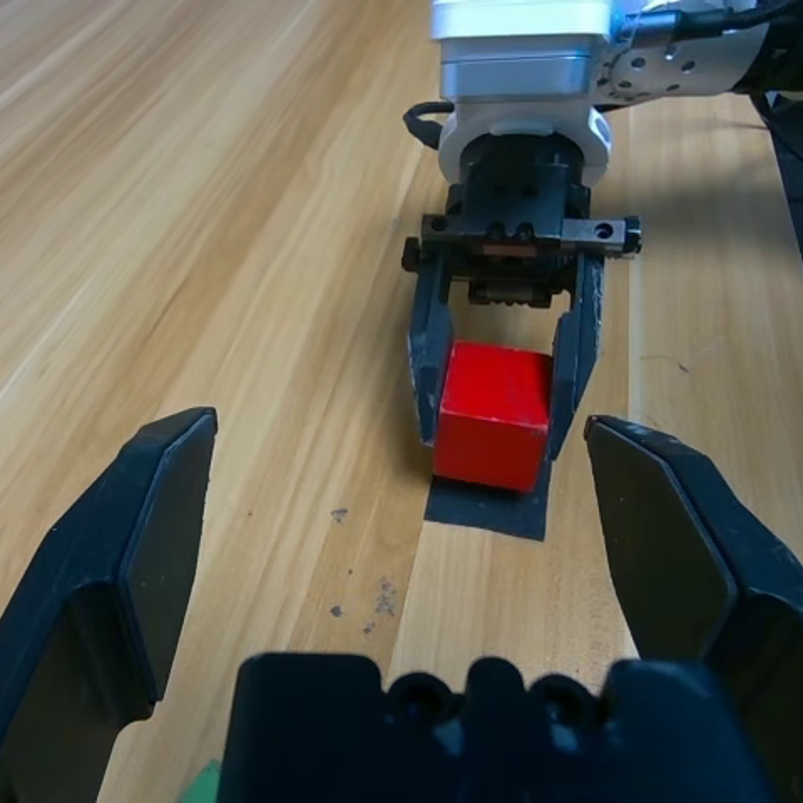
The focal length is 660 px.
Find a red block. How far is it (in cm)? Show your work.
Position in the image: (497, 388)
Edge pixels: (482, 484), (506, 349)
Apparent size = √((506 - 482)² + (484 - 349)²) = 137 px
True size ≈ 5.4 cm
Depth = focal length · true size / apparent size = 660 · 5.4 / 137 = 26.0 cm
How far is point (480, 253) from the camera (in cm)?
26.2
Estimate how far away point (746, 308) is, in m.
0.345
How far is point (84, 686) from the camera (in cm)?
7.7
